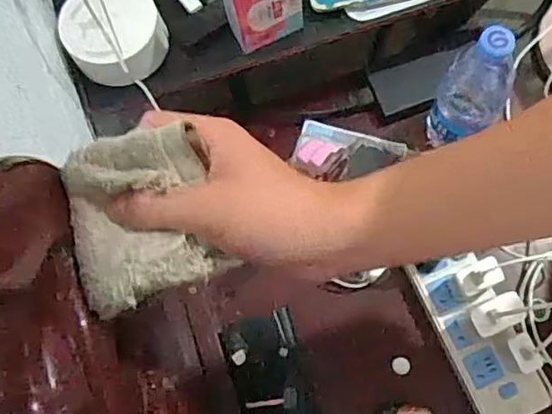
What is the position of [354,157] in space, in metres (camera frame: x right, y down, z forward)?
(0.089, -0.056, 0.685)

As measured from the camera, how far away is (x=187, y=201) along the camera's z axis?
31.4 cm

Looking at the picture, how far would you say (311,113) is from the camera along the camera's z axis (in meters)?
0.710

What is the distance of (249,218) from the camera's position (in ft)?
1.039

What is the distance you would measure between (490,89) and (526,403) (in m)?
0.315

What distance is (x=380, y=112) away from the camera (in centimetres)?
70.3

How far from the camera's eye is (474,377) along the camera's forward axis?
0.601 metres

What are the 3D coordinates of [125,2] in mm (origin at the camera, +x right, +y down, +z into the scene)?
(-140, -192, 590)

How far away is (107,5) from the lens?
1.922 ft

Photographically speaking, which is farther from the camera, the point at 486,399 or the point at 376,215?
the point at 486,399

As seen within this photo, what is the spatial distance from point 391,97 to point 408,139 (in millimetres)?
56

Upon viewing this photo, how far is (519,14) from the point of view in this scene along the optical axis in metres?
1.257

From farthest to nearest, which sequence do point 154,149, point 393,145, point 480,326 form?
point 393,145
point 480,326
point 154,149

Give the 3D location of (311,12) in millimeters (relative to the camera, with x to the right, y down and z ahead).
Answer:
(35, -193, 604)

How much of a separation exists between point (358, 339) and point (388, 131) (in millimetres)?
243

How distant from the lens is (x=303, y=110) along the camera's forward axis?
2.327 feet

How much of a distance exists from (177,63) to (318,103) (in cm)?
17.4

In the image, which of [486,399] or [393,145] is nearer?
[486,399]

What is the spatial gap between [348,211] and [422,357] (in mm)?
394

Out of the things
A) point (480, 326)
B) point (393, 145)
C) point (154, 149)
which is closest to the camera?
point (154, 149)

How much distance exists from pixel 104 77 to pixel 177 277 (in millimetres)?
354

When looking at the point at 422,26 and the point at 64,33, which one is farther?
the point at 422,26

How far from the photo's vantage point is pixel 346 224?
317 millimetres
